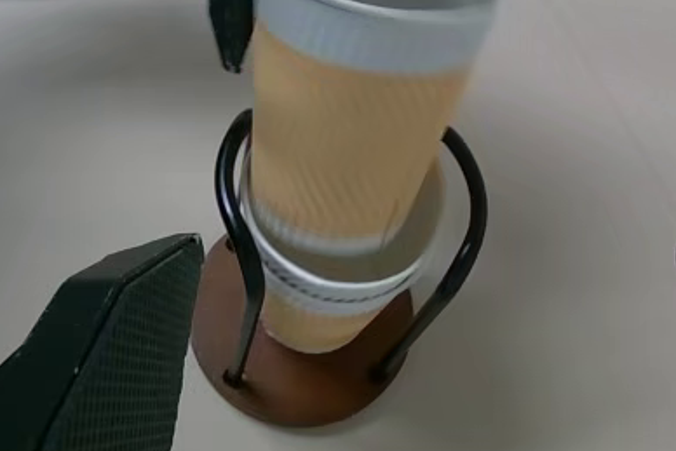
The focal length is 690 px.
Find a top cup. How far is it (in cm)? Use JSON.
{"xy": [363, 65], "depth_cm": 17.1}
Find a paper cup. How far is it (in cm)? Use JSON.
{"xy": [323, 300], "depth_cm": 23.1}
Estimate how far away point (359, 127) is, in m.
0.19
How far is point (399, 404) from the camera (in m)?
0.32
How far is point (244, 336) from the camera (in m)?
0.24
